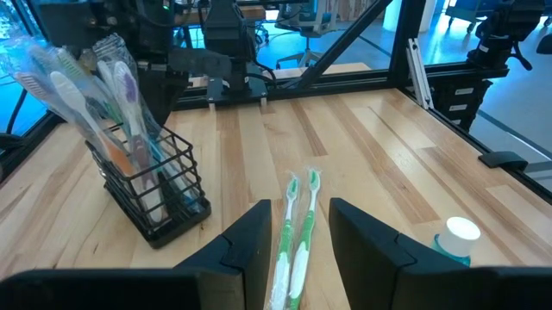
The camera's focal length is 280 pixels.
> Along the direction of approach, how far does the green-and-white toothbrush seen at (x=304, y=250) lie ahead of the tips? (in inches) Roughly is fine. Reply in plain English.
That'd be 6 in.
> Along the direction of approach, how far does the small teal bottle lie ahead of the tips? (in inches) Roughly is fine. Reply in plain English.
Approx. 3 in.
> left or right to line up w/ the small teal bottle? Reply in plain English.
right
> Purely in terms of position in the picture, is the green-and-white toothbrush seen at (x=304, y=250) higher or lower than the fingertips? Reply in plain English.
In the picture, the green-and-white toothbrush seen at (x=304, y=250) appears lower than the fingertips.
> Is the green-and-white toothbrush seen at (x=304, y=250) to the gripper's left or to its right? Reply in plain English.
Going by the photo, right.
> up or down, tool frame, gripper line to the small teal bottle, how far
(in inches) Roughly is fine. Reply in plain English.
That's 3 in down, gripper frame.
